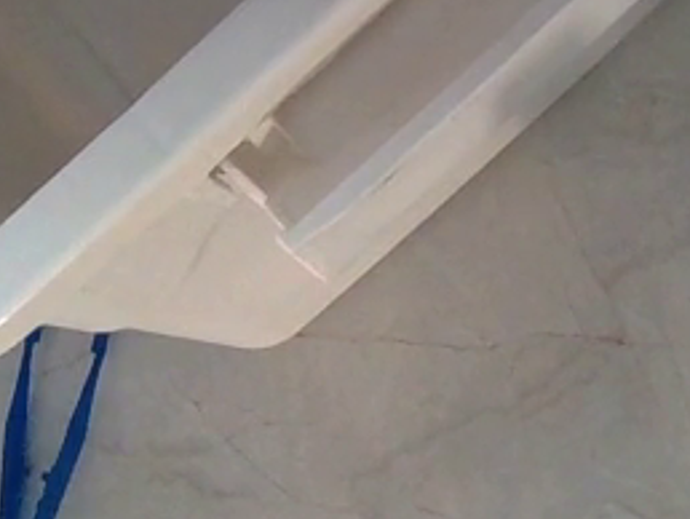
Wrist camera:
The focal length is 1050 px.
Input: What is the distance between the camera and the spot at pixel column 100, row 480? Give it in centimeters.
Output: 33.3cm
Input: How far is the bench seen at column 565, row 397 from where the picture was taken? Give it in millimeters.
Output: 300mm
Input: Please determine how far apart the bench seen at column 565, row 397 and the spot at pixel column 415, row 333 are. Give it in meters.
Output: 0.048m
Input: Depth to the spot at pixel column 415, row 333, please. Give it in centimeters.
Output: 31.6cm
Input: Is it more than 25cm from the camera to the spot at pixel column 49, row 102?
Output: yep
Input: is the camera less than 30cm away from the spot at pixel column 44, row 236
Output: yep
